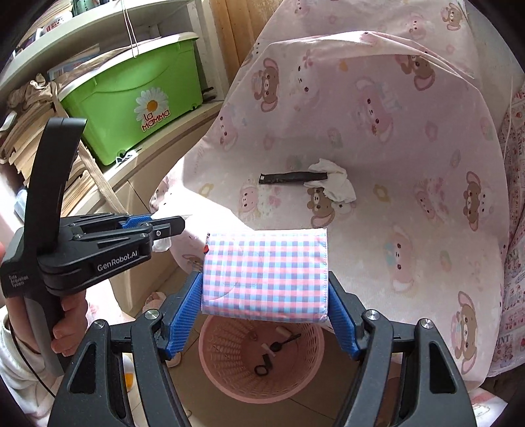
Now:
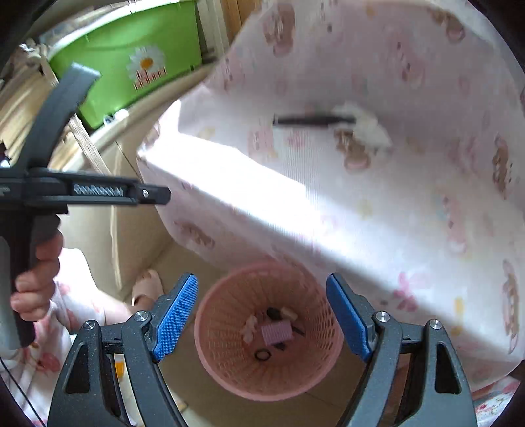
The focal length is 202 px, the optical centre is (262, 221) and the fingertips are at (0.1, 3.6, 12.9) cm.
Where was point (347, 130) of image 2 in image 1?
[319, 187]
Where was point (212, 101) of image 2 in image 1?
[210, 155]
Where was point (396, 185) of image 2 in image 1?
[353, 236]
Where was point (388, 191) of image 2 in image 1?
[342, 243]
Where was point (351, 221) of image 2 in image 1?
[306, 269]
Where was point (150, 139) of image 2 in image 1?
[160, 190]
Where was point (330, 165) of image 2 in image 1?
[300, 222]
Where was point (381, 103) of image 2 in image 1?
[353, 157]
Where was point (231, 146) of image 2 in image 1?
[224, 206]
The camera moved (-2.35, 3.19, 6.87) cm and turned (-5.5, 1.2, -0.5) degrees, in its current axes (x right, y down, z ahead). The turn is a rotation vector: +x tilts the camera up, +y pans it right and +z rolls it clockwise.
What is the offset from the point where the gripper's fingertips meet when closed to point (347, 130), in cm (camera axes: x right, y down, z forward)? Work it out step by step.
In image 1: (319, 187)
Lens distortion: too large to triangulate
Depth ~ 20.7 cm
Right of the camera ~ 10.1 cm
Down from the camera ~ -10.8 cm
Offset = (right, down, depth) - fingertips = (10.1, -10.8, 20.7) - (0.1, 3.6, 12.9) = (10.0, -14.4, 7.8) cm
Between the fingers? no
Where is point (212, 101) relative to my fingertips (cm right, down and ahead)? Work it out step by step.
In image 1: (210, 155)
Lens distortion: too large to triangulate
Depth ~ 25.7 cm
Right of the camera ~ -7.5 cm
Down from the camera ~ -18.0 cm
Offset = (right, down, depth) - fingertips = (-7.5, -18.0, 25.7) - (0.1, 3.6, 12.9) = (-7.6, -21.6, 12.8) cm
Between the fingers? no
